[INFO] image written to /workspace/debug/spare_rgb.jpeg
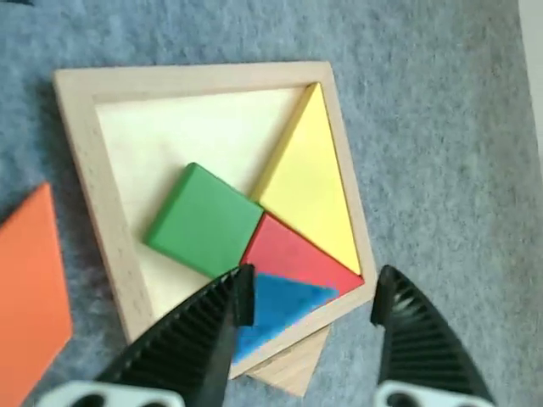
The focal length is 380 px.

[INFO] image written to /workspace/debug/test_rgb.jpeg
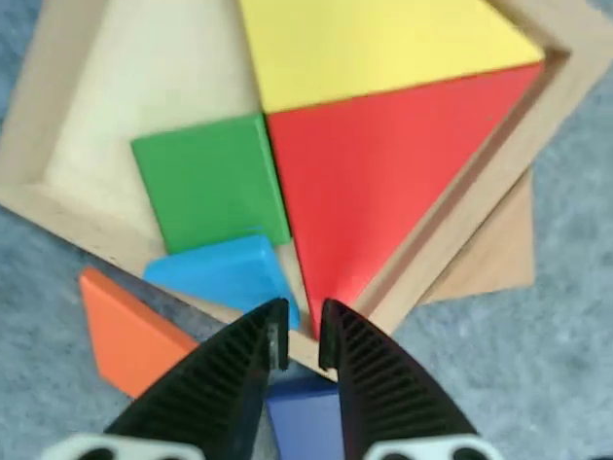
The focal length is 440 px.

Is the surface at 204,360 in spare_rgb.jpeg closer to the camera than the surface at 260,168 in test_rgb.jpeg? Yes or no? Yes
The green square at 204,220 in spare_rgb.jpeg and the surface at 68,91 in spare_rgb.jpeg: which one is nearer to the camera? The surface at 68,91 in spare_rgb.jpeg
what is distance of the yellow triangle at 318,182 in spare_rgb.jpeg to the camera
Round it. 7 inches
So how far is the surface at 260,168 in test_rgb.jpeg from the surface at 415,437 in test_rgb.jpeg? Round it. 3 inches
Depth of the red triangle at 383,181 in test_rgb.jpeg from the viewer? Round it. 5 inches
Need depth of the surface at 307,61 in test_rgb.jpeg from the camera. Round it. 4 inches
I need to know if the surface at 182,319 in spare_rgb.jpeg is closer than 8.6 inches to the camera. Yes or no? Yes
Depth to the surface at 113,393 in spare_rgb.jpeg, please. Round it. 3 inches
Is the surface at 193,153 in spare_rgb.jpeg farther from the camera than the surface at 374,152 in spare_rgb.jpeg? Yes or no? No
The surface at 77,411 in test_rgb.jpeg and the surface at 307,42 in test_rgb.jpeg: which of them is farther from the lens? The surface at 77,411 in test_rgb.jpeg
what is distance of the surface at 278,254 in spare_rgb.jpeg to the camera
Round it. 6 inches
